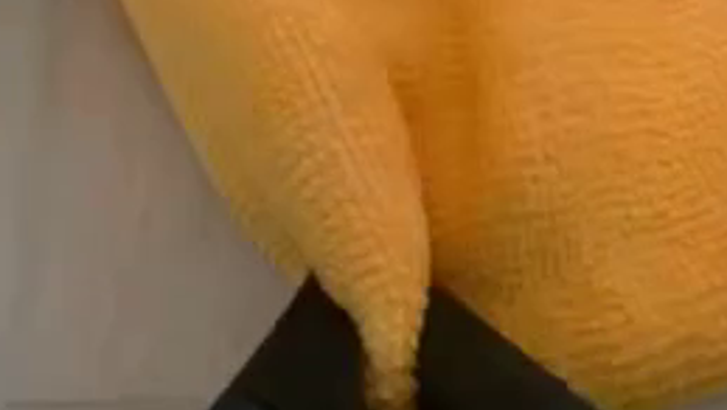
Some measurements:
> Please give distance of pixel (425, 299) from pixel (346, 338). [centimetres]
1.3 cm.
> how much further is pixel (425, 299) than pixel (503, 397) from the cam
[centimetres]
2.1 cm.
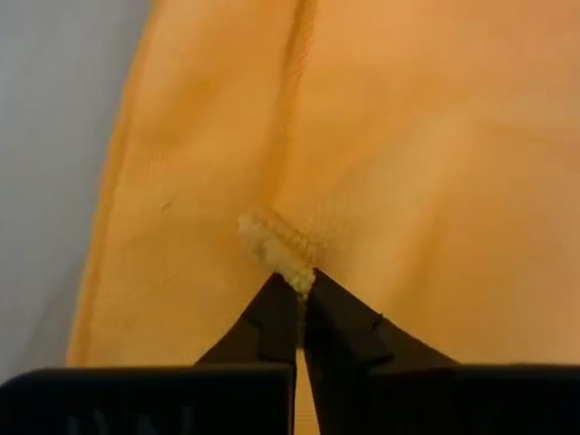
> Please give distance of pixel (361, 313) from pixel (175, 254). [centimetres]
6.7 cm.
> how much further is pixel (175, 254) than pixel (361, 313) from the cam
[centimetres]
4.4 cm.
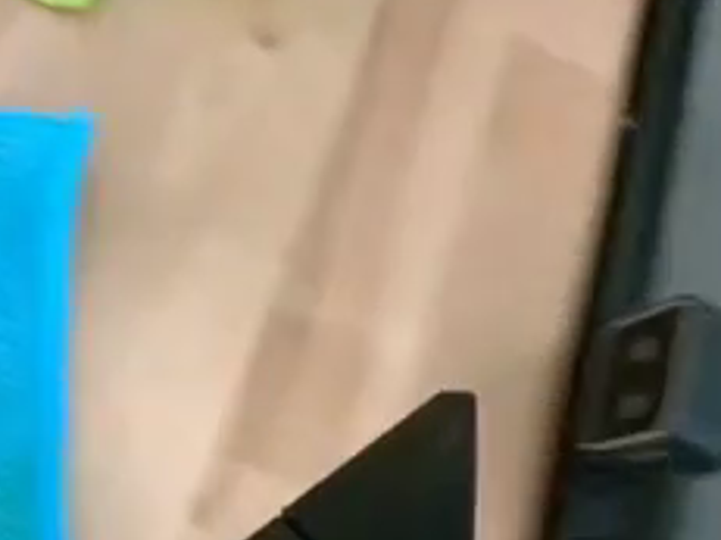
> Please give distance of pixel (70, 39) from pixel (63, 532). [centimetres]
13.9 cm.
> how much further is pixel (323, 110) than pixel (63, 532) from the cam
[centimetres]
7.2 cm.
